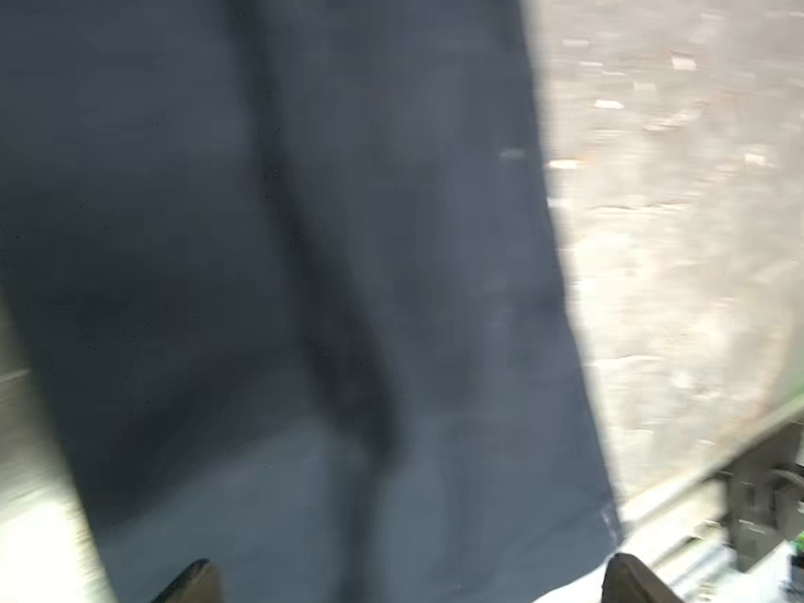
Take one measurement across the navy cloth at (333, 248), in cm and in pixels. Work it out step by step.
Real size ≈ 19.9 cm
Endpoints: (29, 355), (542, 175)
Size in pixels = √((542 − 29)² + (355 − 175)²) = 544 px
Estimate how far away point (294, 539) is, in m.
0.177
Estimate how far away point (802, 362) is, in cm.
32.6
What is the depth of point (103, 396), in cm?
14.7
